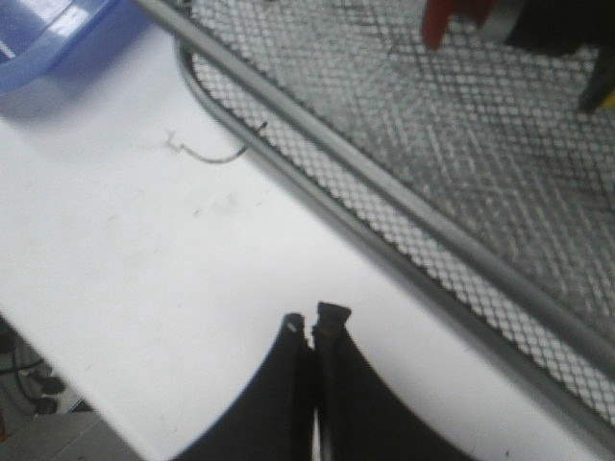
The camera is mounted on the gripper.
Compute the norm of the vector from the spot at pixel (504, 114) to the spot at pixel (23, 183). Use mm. 219
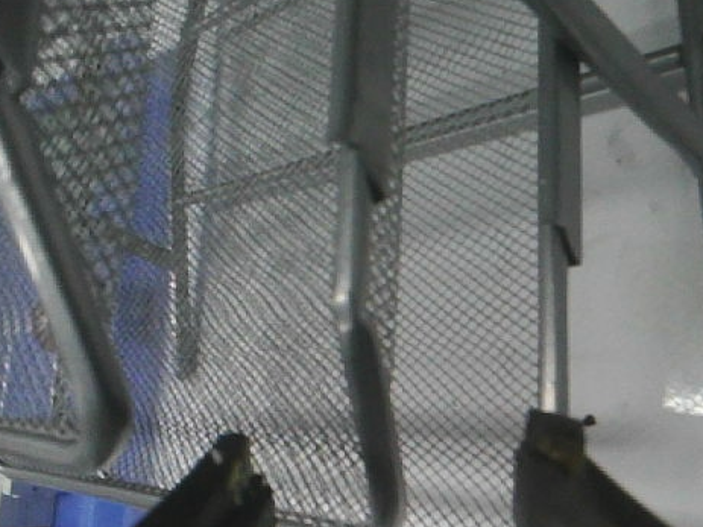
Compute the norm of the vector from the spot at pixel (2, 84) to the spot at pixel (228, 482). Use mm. 54
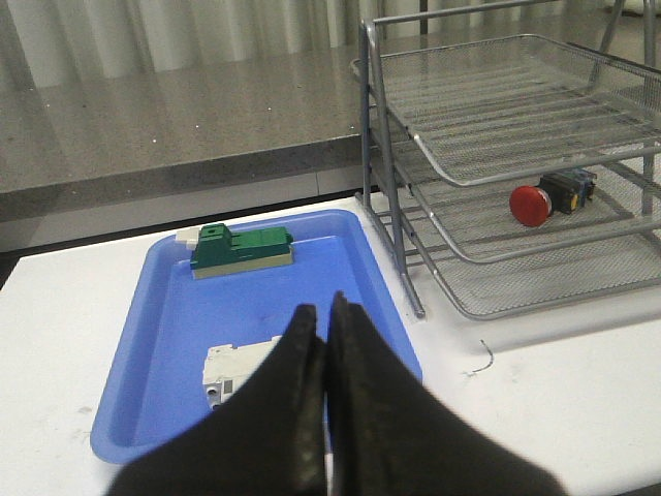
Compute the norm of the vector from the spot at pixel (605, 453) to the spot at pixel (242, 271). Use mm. 398
